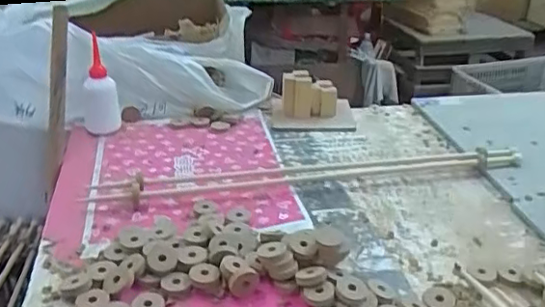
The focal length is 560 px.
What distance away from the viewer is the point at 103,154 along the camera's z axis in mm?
943

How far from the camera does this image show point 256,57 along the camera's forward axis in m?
2.865

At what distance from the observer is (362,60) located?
282.7 centimetres

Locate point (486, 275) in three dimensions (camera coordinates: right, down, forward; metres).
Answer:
(0.257, 0.147, 0.670)

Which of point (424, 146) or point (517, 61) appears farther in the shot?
point (517, 61)

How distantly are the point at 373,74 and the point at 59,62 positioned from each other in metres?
1.912

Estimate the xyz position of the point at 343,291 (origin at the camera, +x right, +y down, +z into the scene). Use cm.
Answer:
(8.0, 15.3, 62.4)

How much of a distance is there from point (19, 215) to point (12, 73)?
0.315 metres

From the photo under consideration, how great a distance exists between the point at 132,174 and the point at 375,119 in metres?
0.479

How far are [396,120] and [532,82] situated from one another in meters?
1.599

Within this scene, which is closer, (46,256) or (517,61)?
(46,256)

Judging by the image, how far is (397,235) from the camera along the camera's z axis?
76.5cm

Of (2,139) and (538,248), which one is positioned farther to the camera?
(2,139)

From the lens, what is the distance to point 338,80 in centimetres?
126.3

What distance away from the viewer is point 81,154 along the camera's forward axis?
94.1cm

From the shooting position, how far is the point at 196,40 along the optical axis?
1.325 m

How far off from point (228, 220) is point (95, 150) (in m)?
0.309

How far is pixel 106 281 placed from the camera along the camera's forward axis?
650 mm

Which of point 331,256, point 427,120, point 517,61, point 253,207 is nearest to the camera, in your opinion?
point 331,256

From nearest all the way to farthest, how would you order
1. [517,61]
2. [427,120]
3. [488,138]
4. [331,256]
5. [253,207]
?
[331,256] < [253,207] < [488,138] < [427,120] < [517,61]

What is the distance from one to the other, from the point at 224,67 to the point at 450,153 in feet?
1.712

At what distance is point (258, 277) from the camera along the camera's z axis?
64.0 centimetres

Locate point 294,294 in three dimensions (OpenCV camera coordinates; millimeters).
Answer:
(25, 160, 635)
